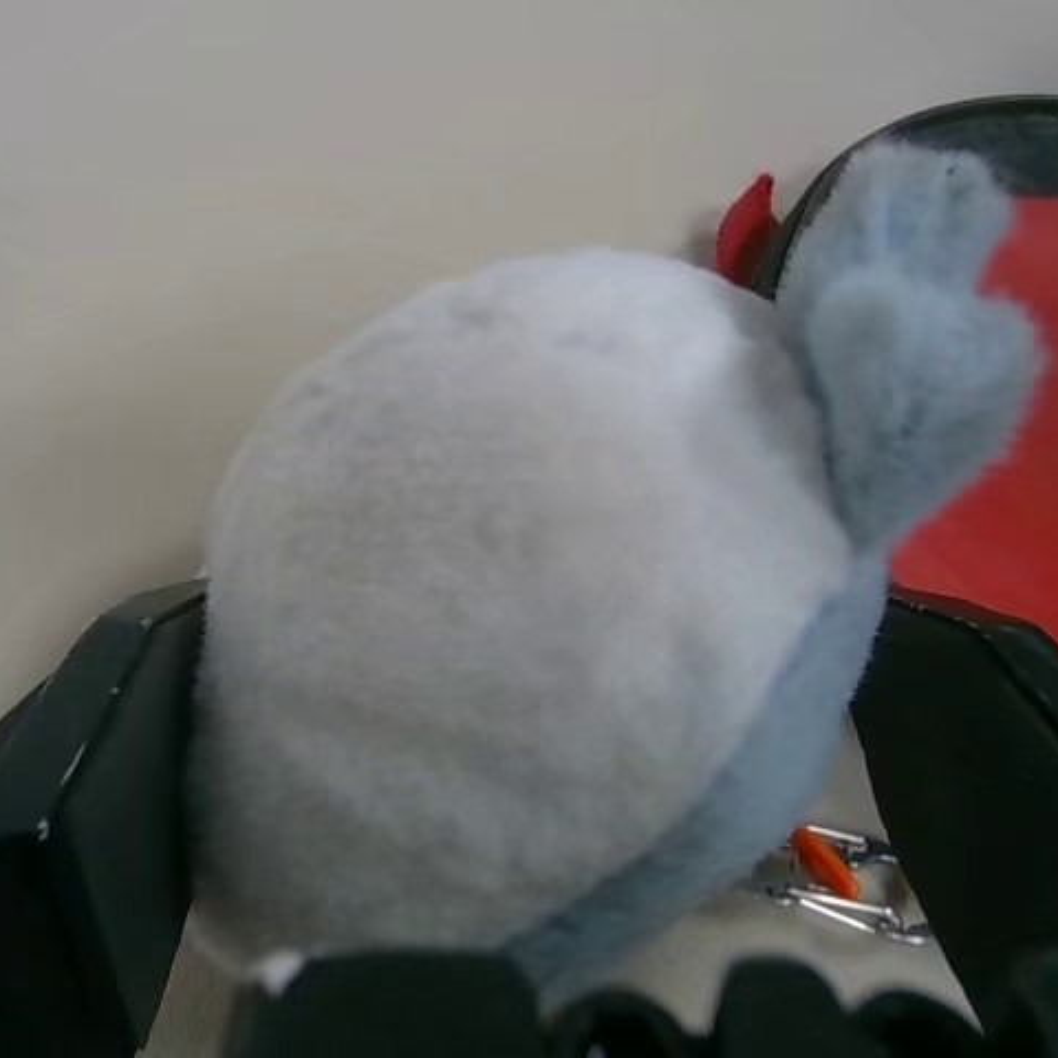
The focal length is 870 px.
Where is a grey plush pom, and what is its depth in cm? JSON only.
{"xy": [516, 594], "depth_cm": 6.8}
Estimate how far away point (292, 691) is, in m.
0.073
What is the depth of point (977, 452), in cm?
6.9
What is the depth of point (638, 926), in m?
0.071
